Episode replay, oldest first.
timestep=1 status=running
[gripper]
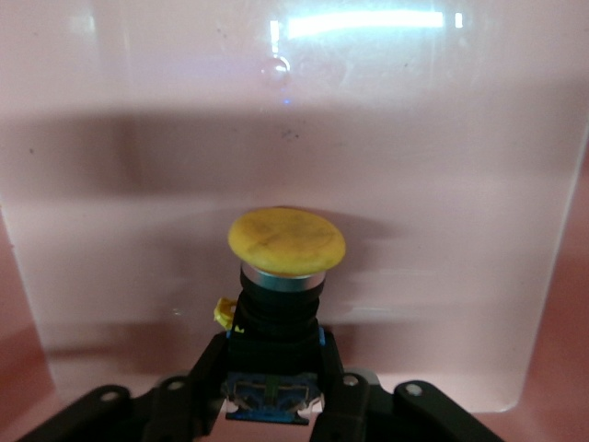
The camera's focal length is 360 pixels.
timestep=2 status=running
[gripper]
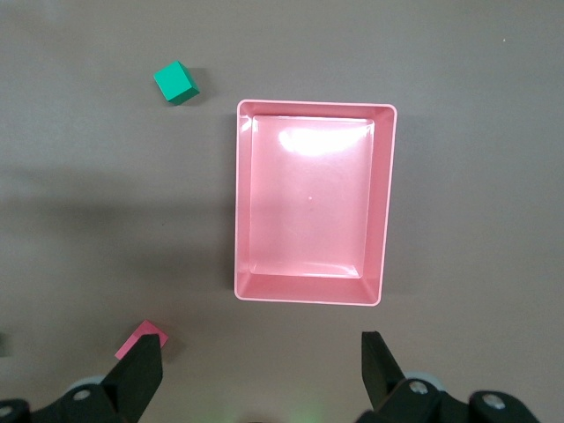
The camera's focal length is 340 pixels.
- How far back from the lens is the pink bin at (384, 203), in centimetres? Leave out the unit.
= 53.9
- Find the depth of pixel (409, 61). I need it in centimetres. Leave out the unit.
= 58.3
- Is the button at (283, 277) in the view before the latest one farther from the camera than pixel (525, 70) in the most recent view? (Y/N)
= N
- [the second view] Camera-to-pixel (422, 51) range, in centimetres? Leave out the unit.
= 57.9
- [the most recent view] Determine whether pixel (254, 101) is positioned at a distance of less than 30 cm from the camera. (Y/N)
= N
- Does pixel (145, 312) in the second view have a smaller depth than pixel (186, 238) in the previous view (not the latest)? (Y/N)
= N
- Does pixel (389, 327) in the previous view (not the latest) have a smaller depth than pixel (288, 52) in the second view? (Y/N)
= Y
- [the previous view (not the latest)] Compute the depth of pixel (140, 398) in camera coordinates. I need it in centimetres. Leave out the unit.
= 11.8
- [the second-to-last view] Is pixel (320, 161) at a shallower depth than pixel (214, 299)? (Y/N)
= Y
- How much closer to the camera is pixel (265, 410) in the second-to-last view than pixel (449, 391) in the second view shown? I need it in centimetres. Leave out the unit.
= 55.5
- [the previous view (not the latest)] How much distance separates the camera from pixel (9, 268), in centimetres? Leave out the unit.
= 14.4
